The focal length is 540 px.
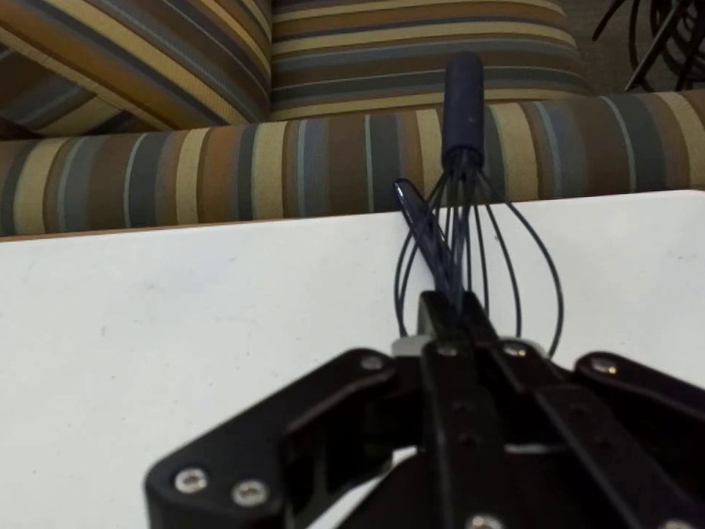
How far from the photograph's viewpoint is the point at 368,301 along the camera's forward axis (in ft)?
1.09

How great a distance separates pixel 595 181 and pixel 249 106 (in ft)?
1.36

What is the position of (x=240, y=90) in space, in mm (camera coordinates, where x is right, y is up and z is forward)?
(-134, 208, 647)

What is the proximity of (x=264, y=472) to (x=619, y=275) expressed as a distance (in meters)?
0.29

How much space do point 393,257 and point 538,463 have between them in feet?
0.83

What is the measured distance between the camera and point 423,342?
0.14 metres

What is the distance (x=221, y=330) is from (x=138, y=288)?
68mm

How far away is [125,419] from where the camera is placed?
31.4 cm

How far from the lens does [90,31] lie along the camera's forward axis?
49.3cm

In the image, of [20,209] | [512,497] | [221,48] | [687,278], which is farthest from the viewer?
[221,48]

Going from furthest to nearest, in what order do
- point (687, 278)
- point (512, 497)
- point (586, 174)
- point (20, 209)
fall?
point (20, 209) > point (586, 174) > point (687, 278) > point (512, 497)

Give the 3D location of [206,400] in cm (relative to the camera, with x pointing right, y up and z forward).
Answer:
(-8.5, -7.9, 31.4)

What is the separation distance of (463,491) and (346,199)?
37.3cm

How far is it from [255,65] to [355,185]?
0.35 meters

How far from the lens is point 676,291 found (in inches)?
12.22

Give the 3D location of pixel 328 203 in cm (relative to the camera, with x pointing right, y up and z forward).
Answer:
(-1.9, 4.9, 43.8)

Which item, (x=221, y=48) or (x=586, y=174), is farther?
(x=221, y=48)

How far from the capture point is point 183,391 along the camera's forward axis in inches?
12.51

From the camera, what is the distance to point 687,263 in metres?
0.32

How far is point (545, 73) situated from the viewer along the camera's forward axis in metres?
0.73

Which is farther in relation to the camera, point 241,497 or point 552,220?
point 552,220

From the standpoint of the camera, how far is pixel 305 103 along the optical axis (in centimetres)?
74.8

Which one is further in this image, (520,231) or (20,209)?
(20,209)
